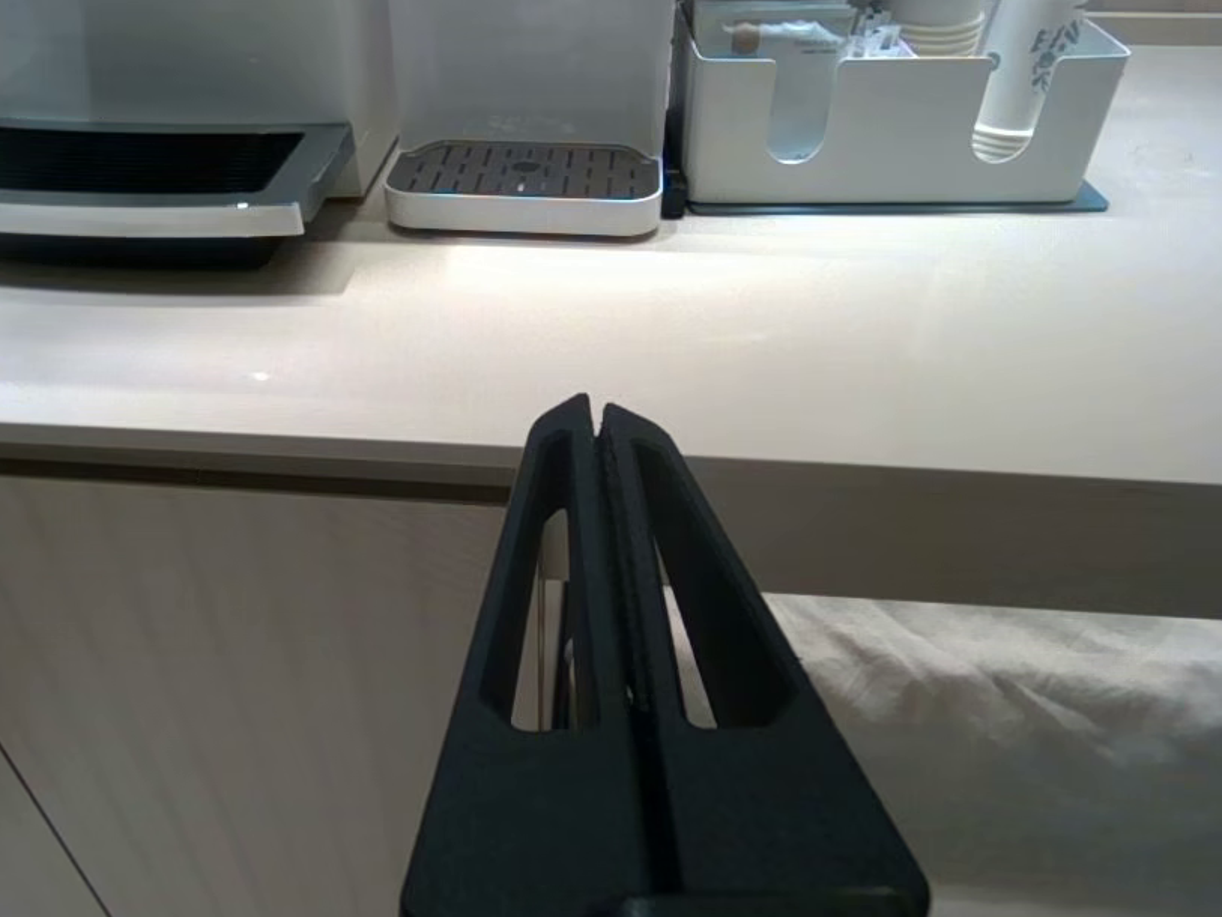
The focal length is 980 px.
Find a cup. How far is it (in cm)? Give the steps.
Position in the image: (1034, 26)
Edges: (984, 35), (1057, 60)
Apparent size = √((1057 - 984)² + (60 - 35)²) = 77 px
Physical size ≈ 4.9 cm
Depth = focal length × physical size / apparent size = 980 × 4.9 / 77 = 62.4 cm
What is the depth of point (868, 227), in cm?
67.1
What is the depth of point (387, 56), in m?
0.692
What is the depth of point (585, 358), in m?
0.555
